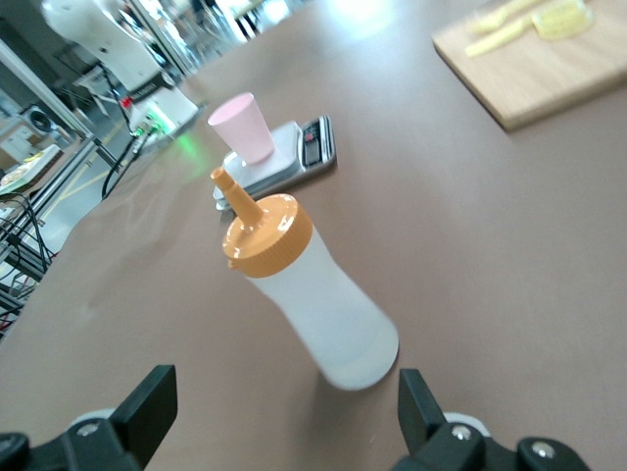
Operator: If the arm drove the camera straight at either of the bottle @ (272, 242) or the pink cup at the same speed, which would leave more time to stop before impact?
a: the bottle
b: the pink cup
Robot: b: the pink cup
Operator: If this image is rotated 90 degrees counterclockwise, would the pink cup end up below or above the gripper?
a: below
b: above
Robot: a: below
